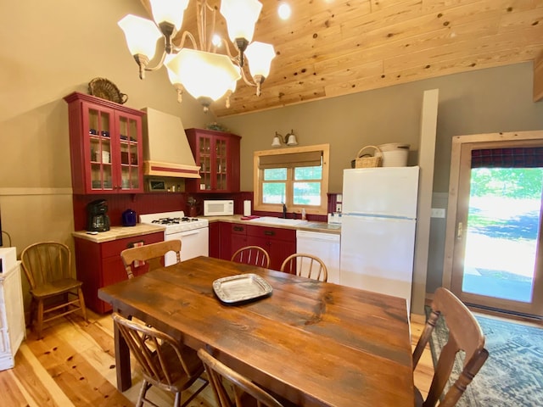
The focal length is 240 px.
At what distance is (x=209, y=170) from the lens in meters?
3.93

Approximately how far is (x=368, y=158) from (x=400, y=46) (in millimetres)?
1260

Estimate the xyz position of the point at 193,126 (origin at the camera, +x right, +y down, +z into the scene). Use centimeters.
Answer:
(-133, -131, 400)

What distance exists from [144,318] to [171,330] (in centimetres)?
22

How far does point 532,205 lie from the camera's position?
2.48 m

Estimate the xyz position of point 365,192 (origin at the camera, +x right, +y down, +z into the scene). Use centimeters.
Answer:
(101, -11, 254)

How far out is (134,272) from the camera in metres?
2.64

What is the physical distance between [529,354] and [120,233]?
13.0 feet

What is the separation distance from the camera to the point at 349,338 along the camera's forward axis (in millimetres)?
1033

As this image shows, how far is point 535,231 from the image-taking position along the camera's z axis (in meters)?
2.48

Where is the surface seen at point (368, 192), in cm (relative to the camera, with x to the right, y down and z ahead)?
(104, -12, 252)

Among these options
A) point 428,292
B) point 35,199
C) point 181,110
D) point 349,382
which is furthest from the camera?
point 181,110

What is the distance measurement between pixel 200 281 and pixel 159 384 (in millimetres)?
579

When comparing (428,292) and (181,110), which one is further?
(181,110)

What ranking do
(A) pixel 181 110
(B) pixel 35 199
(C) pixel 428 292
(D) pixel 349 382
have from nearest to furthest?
(D) pixel 349 382, (B) pixel 35 199, (C) pixel 428 292, (A) pixel 181 110

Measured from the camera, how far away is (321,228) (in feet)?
9.53

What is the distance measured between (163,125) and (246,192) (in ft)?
5.44

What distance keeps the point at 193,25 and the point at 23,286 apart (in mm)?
3574

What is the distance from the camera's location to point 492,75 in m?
2.50

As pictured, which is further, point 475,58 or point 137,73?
point 137,73

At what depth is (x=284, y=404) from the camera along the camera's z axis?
3.49ft

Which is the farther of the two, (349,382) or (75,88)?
(75,88)

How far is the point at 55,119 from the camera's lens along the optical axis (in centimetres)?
250
